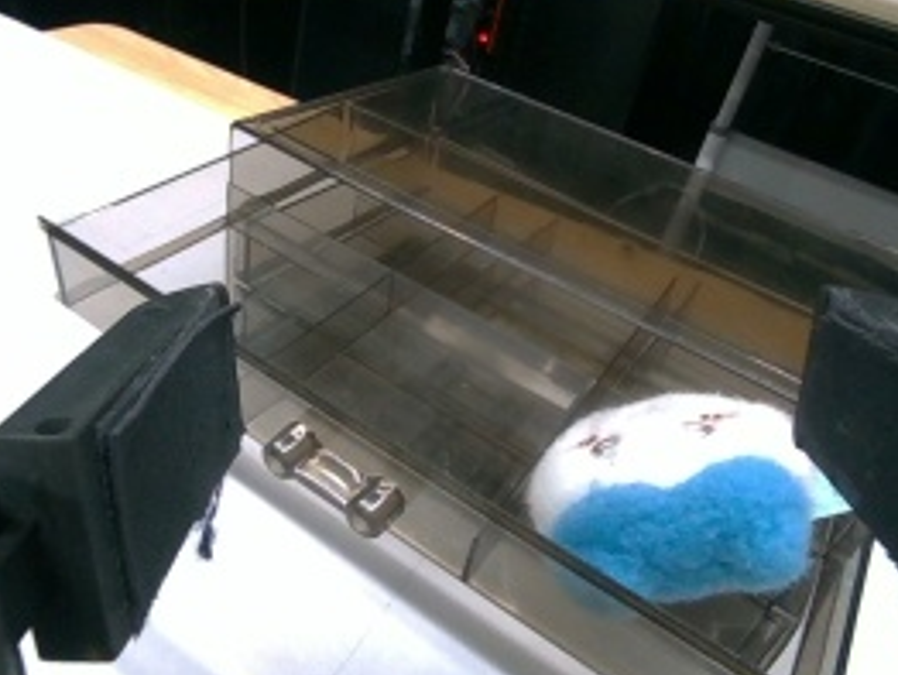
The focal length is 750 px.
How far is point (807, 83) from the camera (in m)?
1.54
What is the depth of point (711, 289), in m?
0.31
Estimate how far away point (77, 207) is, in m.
0.38
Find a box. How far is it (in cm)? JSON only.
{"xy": [402, 286], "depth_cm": 23.1}
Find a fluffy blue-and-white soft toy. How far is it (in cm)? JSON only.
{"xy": [680, 491], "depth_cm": 15.2}
